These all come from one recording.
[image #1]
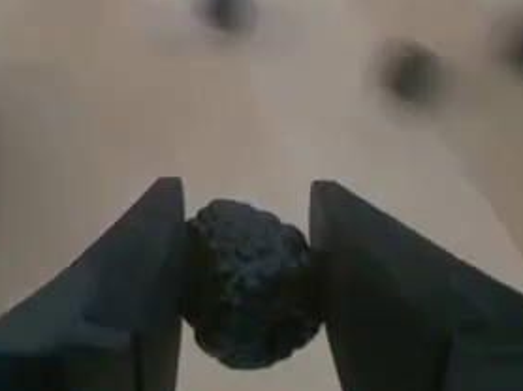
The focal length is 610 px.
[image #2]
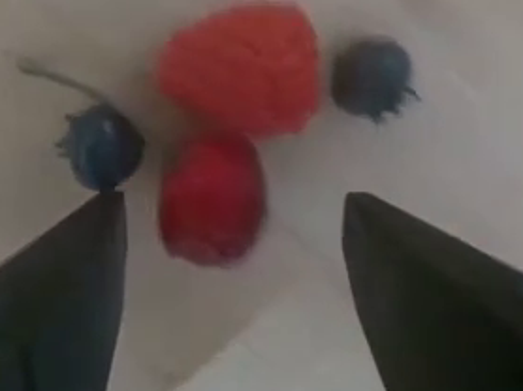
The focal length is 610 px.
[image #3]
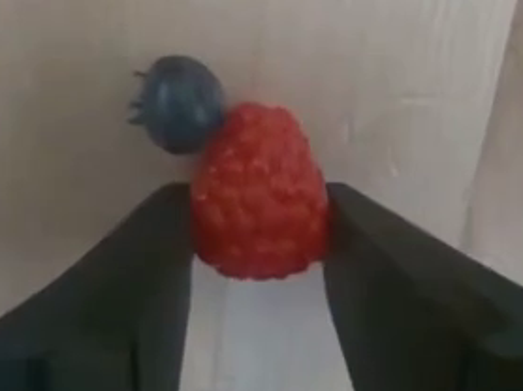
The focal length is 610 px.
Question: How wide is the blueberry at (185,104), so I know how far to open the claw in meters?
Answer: 0.015

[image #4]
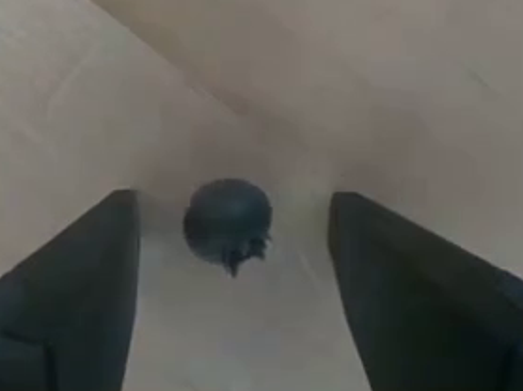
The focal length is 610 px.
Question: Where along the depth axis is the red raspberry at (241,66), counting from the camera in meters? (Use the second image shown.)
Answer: 0.098

